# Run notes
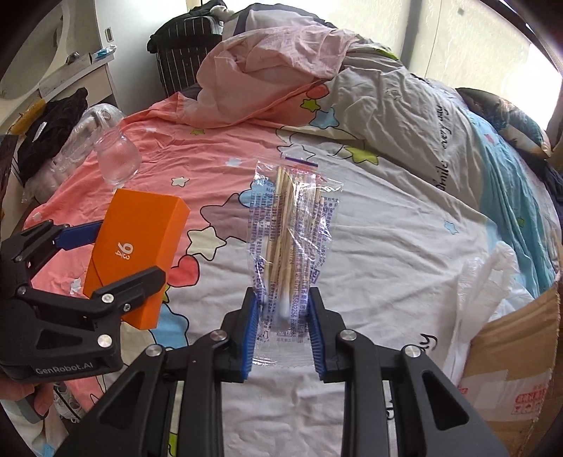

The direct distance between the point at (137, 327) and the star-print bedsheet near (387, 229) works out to 31.1 cm.
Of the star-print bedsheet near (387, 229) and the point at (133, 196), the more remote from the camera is the star-print bedsheet near (387, 229).
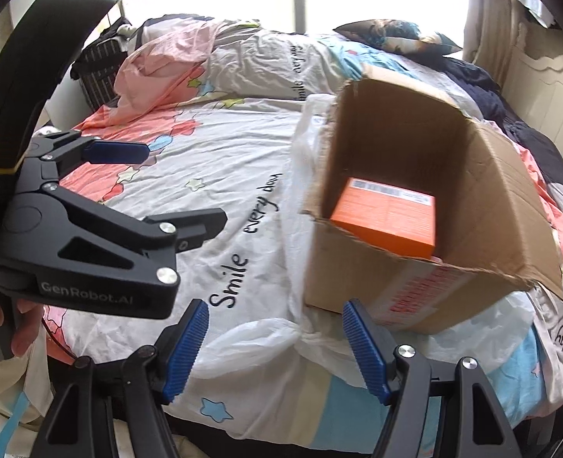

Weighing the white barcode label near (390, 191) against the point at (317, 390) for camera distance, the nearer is the point at (317, 390).
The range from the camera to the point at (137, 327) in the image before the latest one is 11.4 cm.
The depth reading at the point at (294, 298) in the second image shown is 24.3 cm.
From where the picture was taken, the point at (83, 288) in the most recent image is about 5.3 cm away.
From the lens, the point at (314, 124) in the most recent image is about 34.6 cm away.
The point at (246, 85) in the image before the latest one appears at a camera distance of 36.6 cm.
